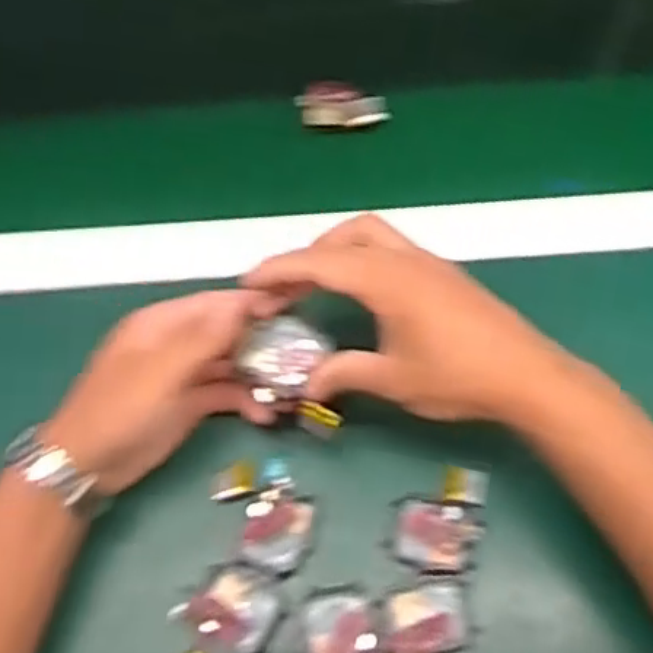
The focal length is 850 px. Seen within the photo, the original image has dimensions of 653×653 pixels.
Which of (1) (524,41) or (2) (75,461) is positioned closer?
(2) (75,461)

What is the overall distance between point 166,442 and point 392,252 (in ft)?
0.528

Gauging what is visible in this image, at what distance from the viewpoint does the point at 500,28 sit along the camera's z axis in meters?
1.330

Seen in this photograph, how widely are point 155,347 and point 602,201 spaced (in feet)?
1.026

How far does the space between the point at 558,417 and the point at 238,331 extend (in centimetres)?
16.5

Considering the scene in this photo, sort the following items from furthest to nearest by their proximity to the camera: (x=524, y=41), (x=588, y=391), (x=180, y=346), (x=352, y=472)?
(x=524, y=41), (x=352, y=472), (x=180, y=346), (x=588, y=391)

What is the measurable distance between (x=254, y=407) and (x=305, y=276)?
0.089 metres

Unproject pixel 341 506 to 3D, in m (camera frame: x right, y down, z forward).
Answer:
(0.009, 0.099, 0.470)

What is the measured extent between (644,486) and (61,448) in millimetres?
275

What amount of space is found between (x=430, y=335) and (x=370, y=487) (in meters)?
0.119

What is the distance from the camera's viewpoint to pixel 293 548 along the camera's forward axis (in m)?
0.458

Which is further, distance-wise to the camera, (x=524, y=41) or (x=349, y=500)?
(x=524, y=41)

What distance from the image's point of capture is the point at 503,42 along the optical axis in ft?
4.400

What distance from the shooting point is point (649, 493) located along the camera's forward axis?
0.369 metres

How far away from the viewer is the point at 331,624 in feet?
1.450

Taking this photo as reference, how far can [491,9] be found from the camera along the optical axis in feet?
4.289

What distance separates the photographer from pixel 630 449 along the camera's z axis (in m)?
0.376

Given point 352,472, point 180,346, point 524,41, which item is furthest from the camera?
point 524,41

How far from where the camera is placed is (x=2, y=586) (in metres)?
0.407

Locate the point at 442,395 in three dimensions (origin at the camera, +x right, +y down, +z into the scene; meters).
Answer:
(0.055, 0.033, 0.401)

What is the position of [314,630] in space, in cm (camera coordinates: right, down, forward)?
(-0.6, 15.7, 44.2)

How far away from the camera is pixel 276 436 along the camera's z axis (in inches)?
19.19
